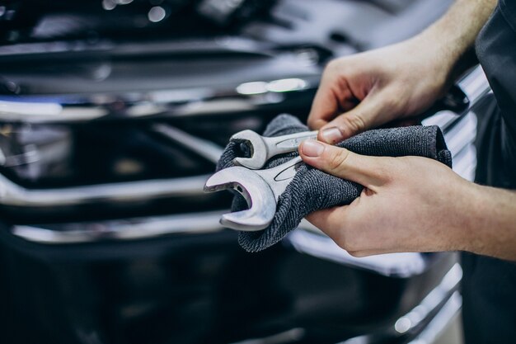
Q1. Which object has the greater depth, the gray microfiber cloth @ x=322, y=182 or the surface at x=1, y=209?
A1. The surface at x=1, y=209

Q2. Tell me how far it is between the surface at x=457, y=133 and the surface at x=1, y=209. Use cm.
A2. ~76.6cm

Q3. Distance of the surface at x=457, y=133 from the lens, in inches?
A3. ~50.8in

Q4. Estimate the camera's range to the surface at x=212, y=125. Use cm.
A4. ~111.6cm

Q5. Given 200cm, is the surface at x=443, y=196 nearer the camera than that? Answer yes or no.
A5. Yes

